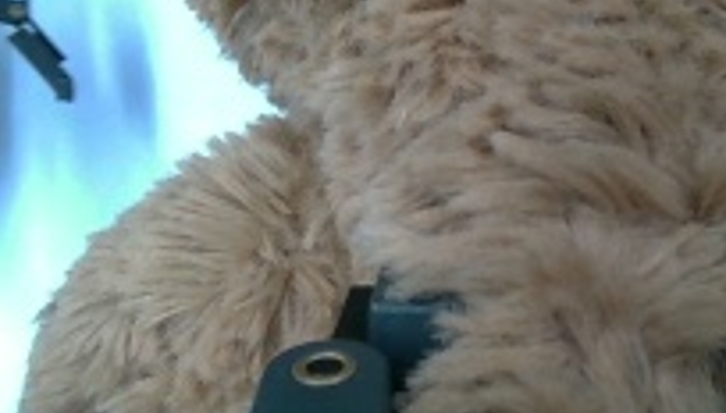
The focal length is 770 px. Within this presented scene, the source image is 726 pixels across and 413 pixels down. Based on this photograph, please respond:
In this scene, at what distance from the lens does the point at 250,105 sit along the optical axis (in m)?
0.472

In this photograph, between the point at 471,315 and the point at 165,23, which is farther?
the point at 165,23

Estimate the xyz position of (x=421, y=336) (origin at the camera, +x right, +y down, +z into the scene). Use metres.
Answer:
(0.006, 0.014, 0.082)

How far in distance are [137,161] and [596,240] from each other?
41.6cm

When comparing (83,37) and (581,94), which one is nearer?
(581,94)

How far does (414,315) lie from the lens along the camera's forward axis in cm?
8.3

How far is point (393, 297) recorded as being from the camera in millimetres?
86

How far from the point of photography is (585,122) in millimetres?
82

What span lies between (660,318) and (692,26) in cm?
3.3

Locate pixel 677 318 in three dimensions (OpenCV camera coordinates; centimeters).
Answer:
(3.2, 1.2, 7.6)

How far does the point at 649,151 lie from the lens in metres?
0.081

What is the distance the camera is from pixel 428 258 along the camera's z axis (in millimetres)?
85

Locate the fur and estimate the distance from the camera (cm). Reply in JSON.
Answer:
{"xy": [574, 112], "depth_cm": 8.3}

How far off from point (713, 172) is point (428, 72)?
0.034m

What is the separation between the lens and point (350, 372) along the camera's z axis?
0.256 feet

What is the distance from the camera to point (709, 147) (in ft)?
0.264

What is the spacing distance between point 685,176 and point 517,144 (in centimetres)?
1.9
